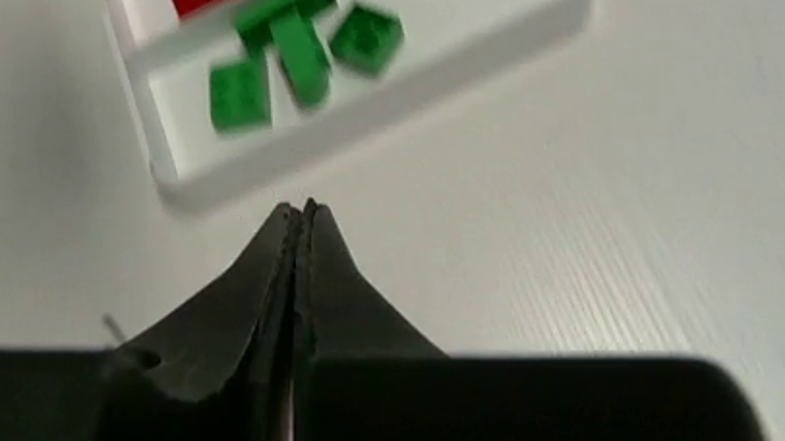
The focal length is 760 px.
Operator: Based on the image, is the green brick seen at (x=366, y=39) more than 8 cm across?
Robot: Nope
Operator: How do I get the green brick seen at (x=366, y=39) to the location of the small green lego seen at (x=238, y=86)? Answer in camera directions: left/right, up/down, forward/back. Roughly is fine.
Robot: 7 cm to the left, 3 cm down and 1 cm forward
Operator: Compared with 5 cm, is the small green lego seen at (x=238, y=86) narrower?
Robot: Yep
